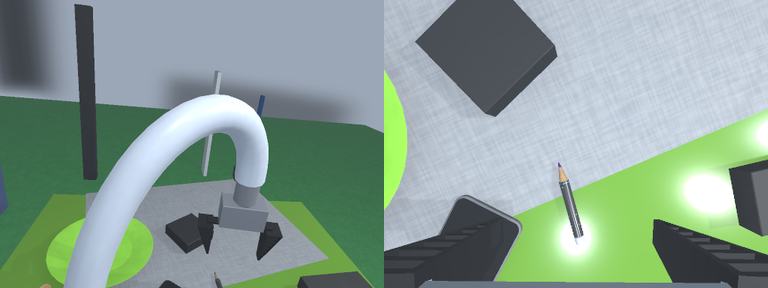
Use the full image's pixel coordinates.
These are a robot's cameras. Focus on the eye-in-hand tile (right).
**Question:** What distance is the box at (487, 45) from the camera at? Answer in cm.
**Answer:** approximately 20.9 cm

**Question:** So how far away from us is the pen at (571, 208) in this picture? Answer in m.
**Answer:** approximately 0.224 m

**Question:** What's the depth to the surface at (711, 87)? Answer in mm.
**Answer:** approximately 234 mm

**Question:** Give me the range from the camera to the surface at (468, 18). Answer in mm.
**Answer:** approximately 209 mm

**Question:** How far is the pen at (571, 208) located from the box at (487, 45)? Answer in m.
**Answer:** approximately 0.175 m

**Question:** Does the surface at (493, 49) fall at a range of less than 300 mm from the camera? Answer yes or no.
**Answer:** yes

